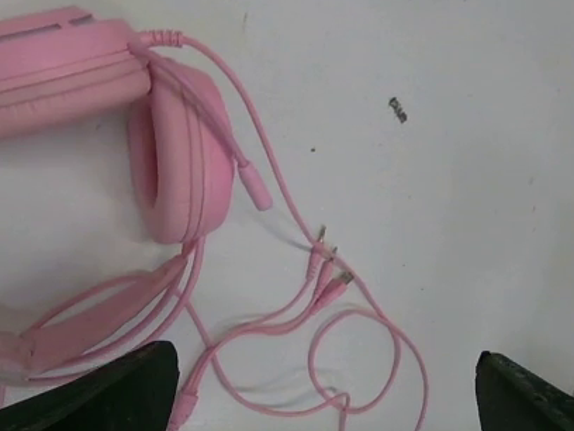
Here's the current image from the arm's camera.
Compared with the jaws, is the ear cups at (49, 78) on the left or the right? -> left
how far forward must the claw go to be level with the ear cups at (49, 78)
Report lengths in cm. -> around 14.1 centimetres
